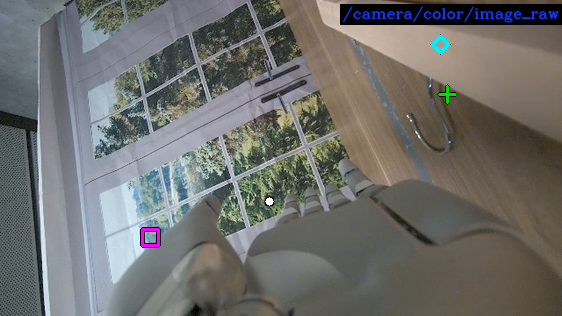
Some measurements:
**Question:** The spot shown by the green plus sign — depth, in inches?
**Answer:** 5.0

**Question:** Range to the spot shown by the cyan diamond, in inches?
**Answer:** 3.7

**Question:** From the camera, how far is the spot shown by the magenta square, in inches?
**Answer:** 20.7

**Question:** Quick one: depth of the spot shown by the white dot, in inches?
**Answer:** 18.9

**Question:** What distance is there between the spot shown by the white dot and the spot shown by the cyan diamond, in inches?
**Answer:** 16.6

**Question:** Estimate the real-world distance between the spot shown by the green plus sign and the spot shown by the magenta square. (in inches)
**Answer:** 25.3

